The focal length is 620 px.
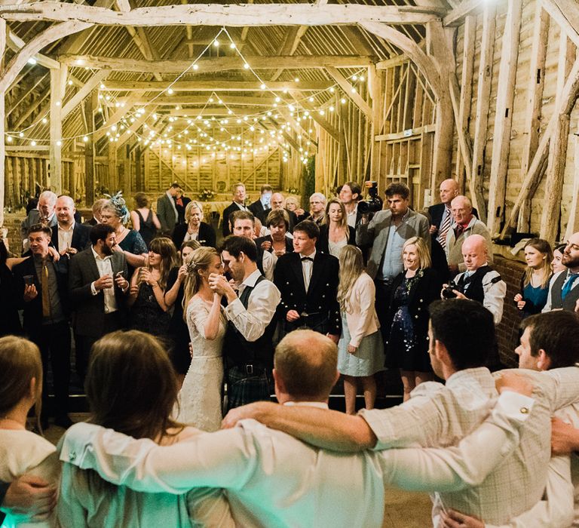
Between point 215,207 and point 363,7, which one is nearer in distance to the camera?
point 363,7

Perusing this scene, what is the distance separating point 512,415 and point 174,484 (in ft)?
2.91

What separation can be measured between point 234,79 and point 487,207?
11.4 meters

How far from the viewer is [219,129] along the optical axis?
93.6ft

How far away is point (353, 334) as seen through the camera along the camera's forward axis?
14.5ft

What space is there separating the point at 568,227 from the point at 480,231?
1.00 meters

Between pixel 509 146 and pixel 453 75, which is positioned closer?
pixel 509 146

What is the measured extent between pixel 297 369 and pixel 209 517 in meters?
0.44

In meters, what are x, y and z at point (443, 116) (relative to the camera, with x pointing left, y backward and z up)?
(-2.22, -8.93, 2.12)

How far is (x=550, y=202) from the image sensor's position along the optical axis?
597cm

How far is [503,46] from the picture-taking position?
23.3 feet

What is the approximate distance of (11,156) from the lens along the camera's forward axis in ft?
46.2

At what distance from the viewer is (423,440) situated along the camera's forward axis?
1659 millimetres

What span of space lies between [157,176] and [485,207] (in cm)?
2278

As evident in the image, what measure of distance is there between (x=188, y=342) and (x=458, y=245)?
2509mm

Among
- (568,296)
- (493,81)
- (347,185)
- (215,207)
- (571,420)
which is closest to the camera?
(571,420)

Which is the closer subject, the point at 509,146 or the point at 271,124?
the point at 509,146

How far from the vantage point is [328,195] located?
18188mm

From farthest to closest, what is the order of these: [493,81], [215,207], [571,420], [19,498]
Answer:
[215,207]
[493,81]
[571,420]
[19,498]

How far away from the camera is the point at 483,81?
784 centimetres

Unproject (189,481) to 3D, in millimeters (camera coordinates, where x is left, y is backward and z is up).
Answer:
(239, -1484, -521)

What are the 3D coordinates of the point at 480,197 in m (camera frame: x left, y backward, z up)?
(-2.39, -7.75, 0.83)

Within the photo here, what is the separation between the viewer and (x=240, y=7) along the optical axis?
28.3 ft
